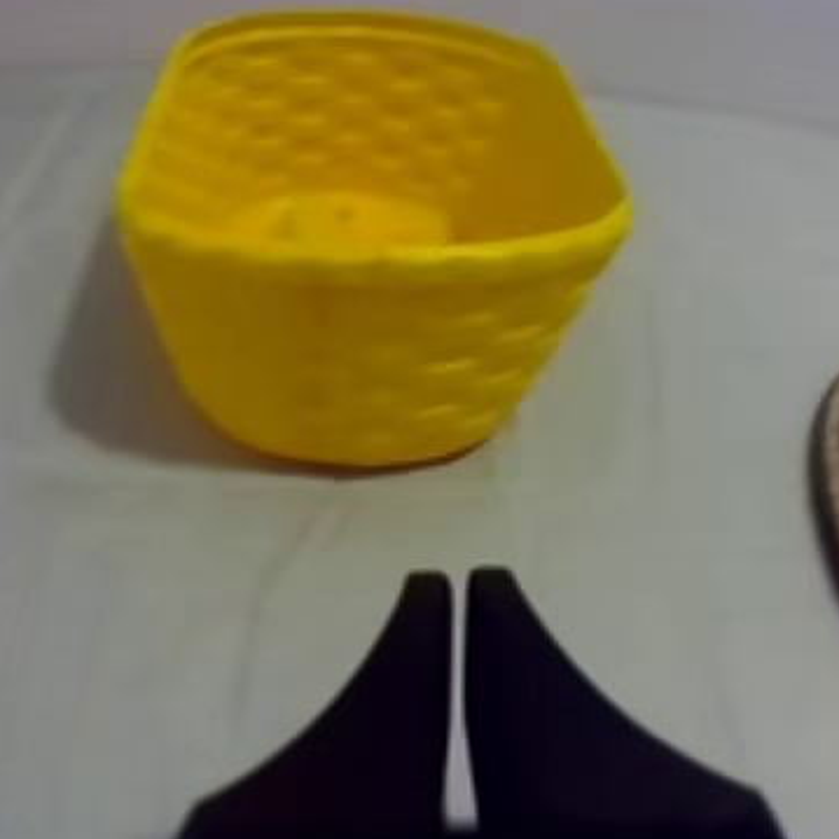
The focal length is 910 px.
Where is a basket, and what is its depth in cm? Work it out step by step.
Pixel: (361, 342)
Edge pixels: (122, 239), (625, 239)
Size in the image = 625 − 122 = 503 px
Physical size ≈ 18.0 cm
Depth = focal length × physical size / size in the image = 910 × 18.0 / 503 = 32.6 cm
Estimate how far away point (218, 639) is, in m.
0.315
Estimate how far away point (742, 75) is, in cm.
65.3
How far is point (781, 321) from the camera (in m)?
0.491
